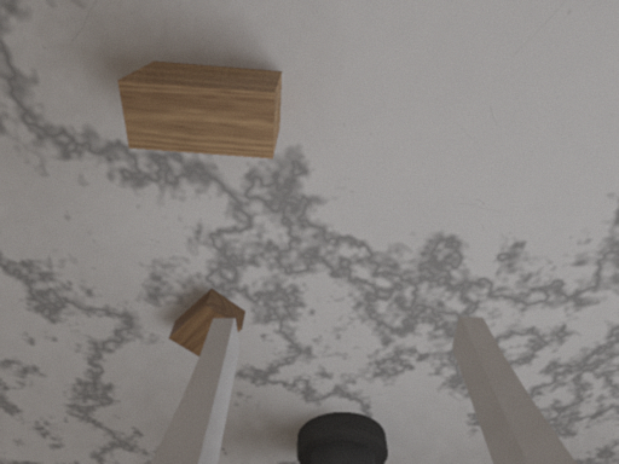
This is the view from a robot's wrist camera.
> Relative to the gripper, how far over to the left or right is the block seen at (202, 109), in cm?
6.3 centimeters to the left.
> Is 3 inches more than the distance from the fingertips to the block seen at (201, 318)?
Nope.
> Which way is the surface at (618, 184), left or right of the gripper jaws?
Right.
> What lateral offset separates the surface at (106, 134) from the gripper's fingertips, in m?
0.137 meters to the left.
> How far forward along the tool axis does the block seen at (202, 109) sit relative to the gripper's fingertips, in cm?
9.0 centimeters.
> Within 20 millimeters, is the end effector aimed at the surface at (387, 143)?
Nope.
